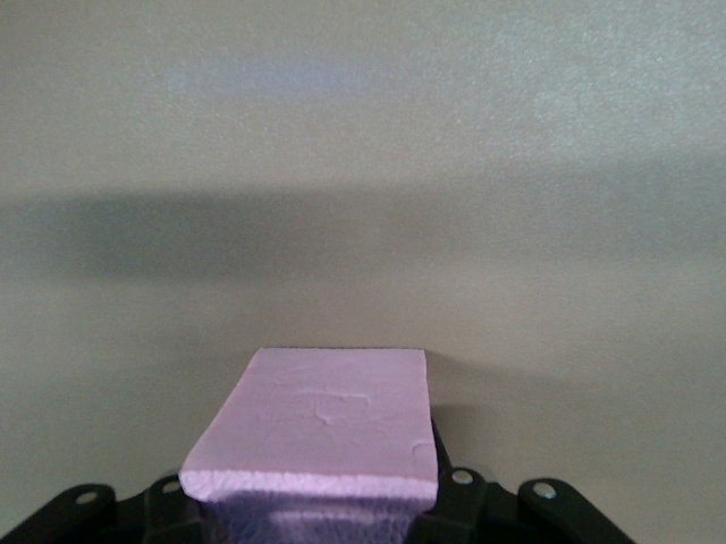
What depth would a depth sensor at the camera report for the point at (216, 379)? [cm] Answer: 16.5 cm
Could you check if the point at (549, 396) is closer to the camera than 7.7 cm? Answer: no
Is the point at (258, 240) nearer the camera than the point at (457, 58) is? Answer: no
